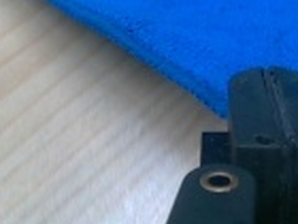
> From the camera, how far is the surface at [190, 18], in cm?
16.7cm
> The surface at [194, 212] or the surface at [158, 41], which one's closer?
the surface at [194, 212]
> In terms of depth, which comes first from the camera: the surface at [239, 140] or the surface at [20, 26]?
the surface at [239, 140]
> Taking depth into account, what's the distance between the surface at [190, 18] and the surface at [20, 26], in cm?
6.4cm
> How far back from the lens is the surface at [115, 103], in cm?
16.1cm
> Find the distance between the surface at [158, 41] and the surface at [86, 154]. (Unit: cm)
4.6cm
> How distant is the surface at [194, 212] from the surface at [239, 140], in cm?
2.0cm
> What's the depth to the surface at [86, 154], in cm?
15.4cm
